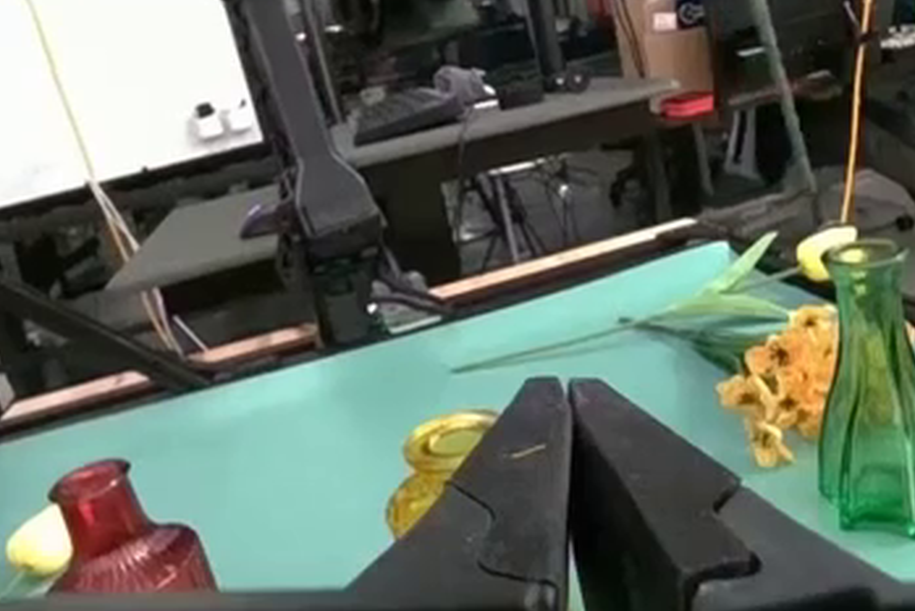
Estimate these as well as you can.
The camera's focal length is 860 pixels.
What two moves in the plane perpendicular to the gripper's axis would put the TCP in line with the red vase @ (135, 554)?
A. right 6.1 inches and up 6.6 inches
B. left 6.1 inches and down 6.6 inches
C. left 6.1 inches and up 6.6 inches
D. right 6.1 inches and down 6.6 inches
B. left 6.1 inches and down 6.6 inches

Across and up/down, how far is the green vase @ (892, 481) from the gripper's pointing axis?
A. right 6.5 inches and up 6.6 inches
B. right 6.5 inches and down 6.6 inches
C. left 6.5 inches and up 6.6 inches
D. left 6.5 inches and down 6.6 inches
B. right 6.5 inches and down 6.6 inches

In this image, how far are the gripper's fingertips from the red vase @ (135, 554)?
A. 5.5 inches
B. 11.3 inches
B. 11.3 inches

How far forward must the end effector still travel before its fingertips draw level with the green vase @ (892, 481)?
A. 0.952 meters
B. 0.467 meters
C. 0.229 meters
C. 0.229 meters

